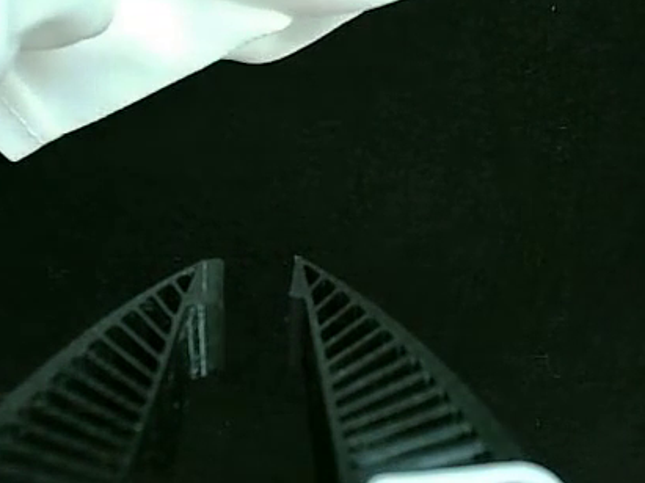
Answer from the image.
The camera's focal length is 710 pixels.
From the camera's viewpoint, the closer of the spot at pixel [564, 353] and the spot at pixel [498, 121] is the spot at pixel [498, 121].
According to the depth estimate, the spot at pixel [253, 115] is 22 cm from the camera.
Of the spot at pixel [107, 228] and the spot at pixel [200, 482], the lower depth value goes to the spot at pixel [107, 228].
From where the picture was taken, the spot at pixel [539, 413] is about 29 cm away.
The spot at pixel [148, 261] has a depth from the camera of 24 cm.
